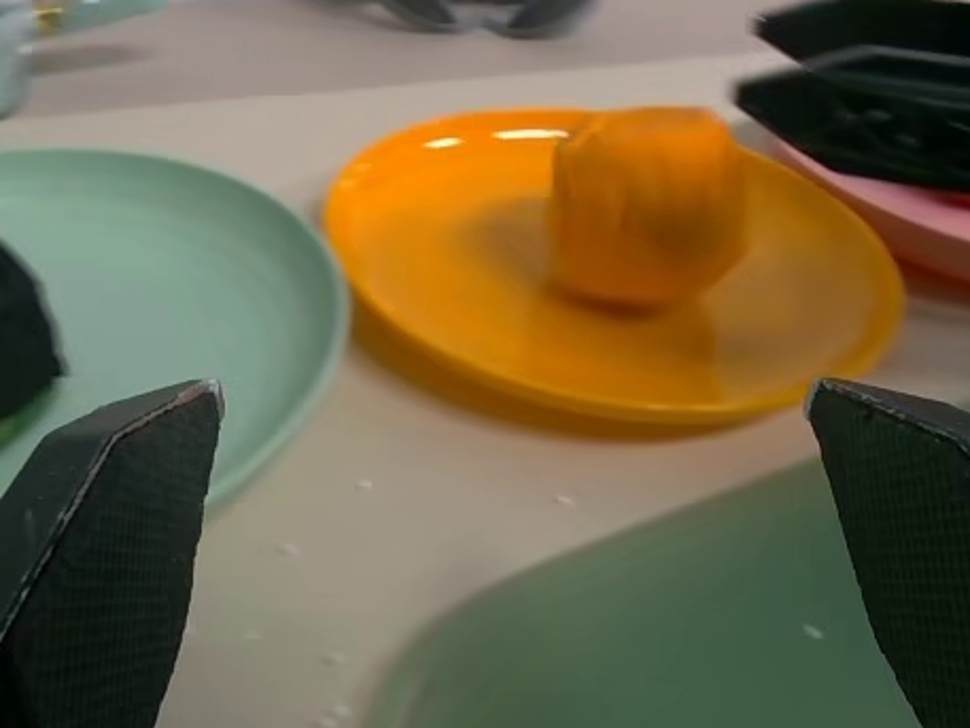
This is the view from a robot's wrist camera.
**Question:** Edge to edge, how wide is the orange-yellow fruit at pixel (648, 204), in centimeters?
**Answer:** 6.0 centimetres

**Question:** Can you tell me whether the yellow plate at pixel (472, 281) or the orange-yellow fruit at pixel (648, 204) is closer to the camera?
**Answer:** The orange-yellow fruit

